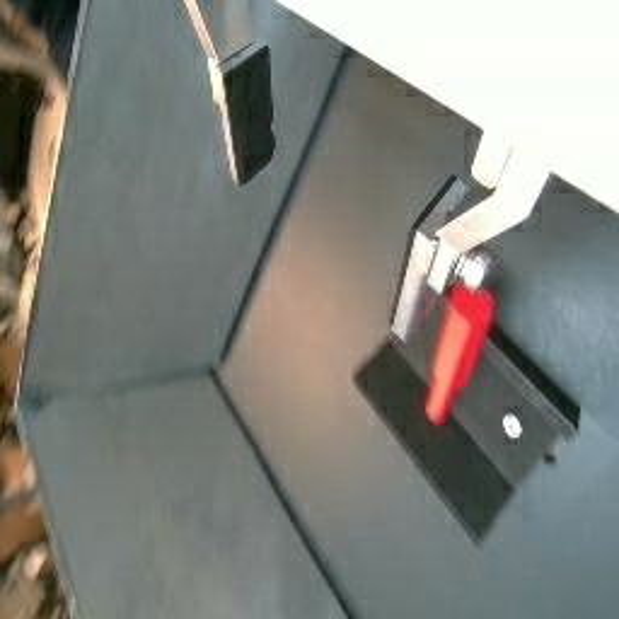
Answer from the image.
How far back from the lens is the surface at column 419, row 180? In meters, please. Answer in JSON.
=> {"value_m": 0.296}
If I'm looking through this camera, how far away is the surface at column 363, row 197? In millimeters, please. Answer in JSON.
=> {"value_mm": 326}
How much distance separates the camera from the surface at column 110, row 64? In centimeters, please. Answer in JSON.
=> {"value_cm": 33.1}
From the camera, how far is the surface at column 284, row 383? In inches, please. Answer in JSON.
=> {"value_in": 15.3}
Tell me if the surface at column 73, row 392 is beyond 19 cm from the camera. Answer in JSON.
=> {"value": true}
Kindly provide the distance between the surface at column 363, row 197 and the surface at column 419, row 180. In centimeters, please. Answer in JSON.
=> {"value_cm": 4.9}
